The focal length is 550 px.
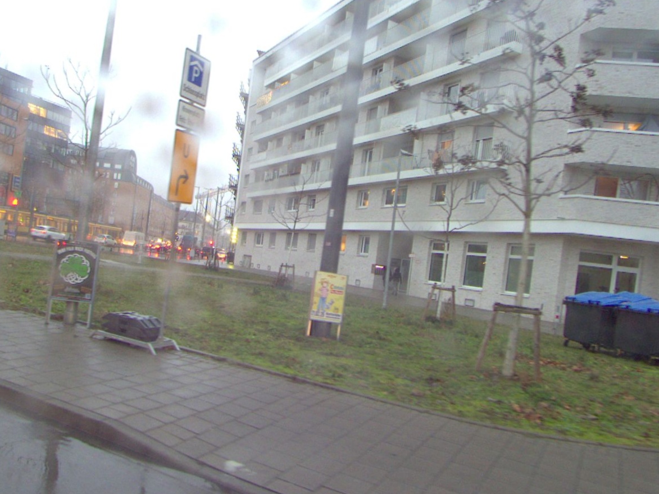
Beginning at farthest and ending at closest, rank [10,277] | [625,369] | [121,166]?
[10,277] → [625,369] → [121,166]

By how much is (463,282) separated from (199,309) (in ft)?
70.2

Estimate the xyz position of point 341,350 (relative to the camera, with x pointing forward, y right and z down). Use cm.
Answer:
(949, 18, 171)

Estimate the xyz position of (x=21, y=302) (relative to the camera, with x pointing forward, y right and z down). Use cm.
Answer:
(911, -539, 94)

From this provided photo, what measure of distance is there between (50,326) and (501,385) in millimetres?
6472

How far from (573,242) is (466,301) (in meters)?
6.26

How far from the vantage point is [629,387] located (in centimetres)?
993

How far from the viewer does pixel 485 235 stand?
29874 mm

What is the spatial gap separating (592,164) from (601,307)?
900 cm

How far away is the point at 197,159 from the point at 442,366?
5025mm

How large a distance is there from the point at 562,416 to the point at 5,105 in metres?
16.9

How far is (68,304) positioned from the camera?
7.99m

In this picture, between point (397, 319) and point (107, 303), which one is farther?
point (397, 319)

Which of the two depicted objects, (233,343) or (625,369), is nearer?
(233,343)

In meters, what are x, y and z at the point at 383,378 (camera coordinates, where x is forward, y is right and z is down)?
(7.77, 0.73, 1.75)

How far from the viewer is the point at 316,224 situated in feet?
144

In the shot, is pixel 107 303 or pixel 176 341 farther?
pixel 107 303

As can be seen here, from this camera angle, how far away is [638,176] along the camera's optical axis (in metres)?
26.3

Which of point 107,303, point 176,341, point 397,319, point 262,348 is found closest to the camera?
point 176,341

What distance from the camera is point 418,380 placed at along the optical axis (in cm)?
797

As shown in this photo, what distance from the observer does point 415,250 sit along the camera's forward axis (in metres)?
34.4

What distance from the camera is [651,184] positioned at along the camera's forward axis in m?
26.3

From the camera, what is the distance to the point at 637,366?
13.3 metres
